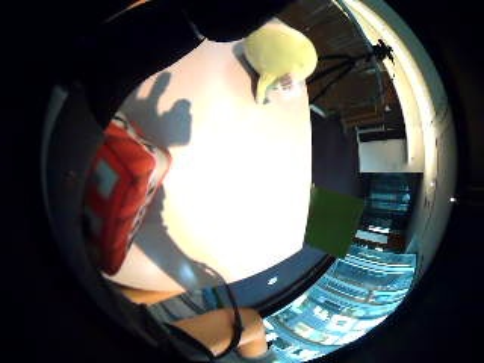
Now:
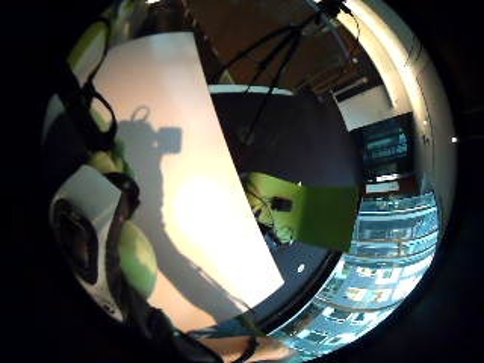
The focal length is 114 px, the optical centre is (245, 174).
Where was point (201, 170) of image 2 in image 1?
[295, 98]
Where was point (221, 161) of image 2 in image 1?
[303, 103]
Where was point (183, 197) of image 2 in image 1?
[284, 100]
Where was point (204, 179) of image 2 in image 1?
[295, 103]
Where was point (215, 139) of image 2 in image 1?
[302, 91]
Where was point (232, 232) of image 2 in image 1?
[299, 147]
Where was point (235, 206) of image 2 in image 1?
[304, 132]
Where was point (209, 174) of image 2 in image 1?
[297, 103]
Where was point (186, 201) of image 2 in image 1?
[285, 104]
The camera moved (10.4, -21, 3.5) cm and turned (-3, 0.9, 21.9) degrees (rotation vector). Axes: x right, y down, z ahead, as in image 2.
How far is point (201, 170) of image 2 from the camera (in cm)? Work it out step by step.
Match in image 1: (295, 98)
Lens distortion: too large to triangulate
Estimated depth ≈ 17.5 cm
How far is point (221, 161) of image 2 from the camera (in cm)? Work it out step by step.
Match in image 1: (303, 103)
Lens distortion: too large to triangulate
Estimated depth ≈ 19.4 cm
